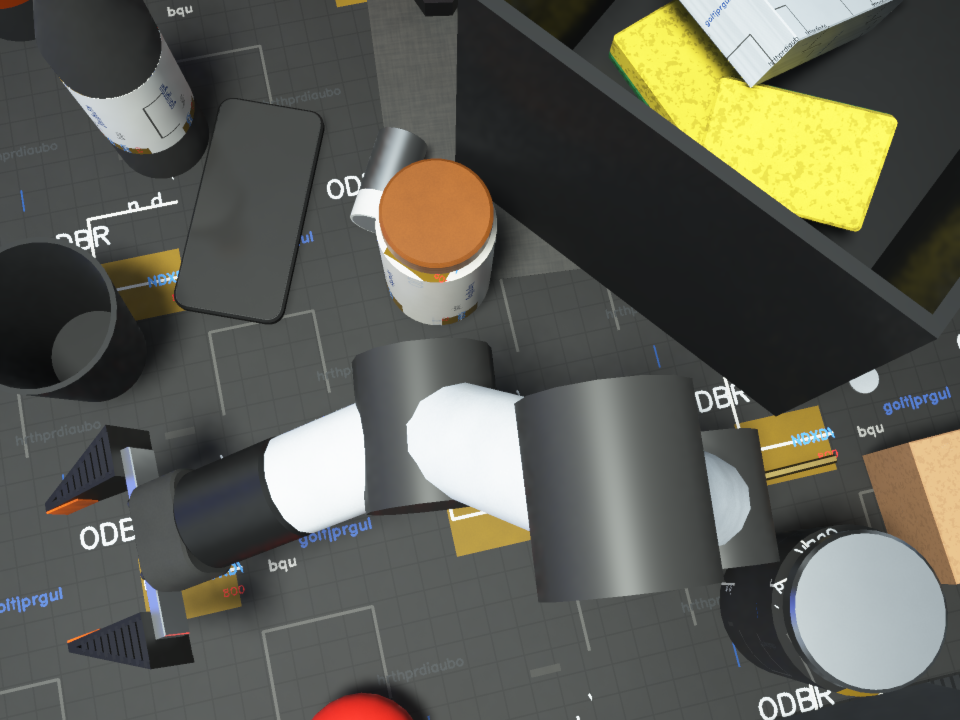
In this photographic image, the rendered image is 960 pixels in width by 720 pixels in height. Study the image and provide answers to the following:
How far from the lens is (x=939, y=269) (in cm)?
48.7

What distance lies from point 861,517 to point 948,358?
0.120m

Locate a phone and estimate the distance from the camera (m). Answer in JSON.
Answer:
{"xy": [250, 211], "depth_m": 0.659}

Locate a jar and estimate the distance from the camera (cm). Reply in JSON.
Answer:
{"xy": [436, 240], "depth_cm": 53.9}

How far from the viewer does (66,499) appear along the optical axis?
50.3 cm

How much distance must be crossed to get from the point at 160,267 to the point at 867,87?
1.591 feet

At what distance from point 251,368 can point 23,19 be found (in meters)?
0.272

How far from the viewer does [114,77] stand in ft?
1.772

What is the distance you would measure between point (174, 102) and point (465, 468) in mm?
343

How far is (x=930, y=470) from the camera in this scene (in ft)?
1.895

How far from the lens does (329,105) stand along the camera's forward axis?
68.5 centimetres

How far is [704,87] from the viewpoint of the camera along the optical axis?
66.3 centimetres

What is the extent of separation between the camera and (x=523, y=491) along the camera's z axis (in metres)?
0.346

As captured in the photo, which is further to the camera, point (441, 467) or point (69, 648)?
point (69, 648)

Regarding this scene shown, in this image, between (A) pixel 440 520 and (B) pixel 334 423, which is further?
(A) pixel 440 520

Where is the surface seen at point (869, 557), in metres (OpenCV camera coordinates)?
(0.192, 0.097, 0.507)

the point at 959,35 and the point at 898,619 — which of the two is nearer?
the point at 898,619

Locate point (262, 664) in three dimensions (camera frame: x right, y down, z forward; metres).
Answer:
(-0.129, 0.181, 0.611)

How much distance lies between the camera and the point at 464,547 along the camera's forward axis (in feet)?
2.062
